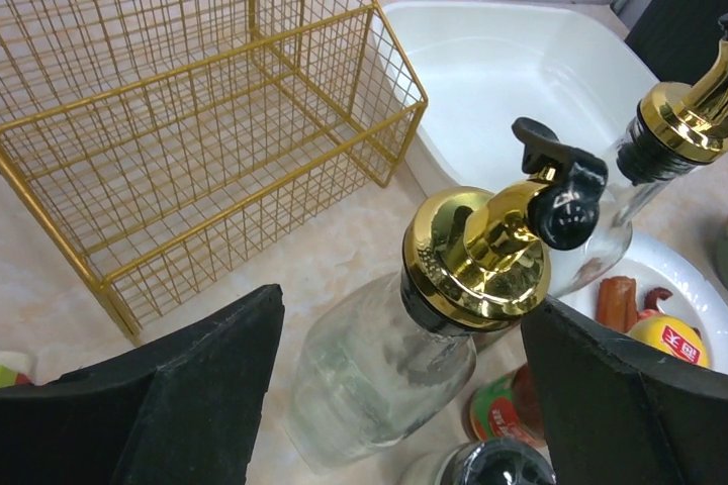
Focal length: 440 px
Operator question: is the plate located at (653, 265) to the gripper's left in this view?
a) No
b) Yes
a) No

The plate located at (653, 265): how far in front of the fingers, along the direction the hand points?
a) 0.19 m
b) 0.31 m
a) 0.19 m

